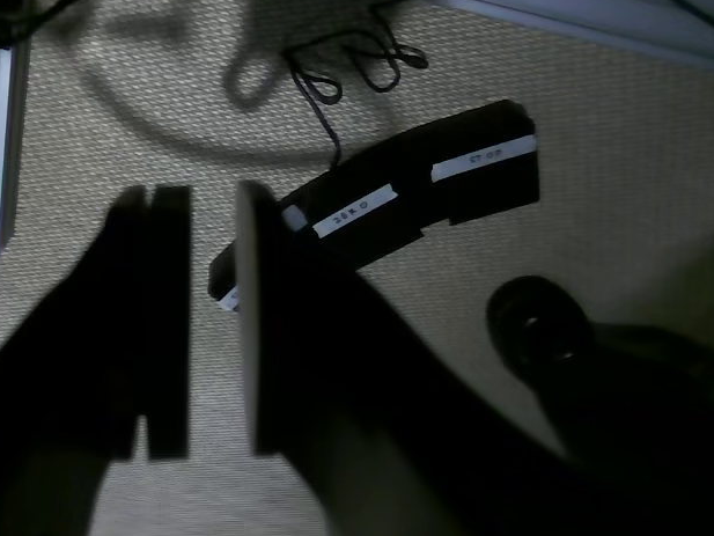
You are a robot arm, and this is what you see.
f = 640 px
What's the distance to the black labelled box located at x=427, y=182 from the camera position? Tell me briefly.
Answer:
About 633 millimetres.
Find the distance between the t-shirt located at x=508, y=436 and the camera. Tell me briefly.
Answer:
I don't see the t-shirt anywhere in the frame.
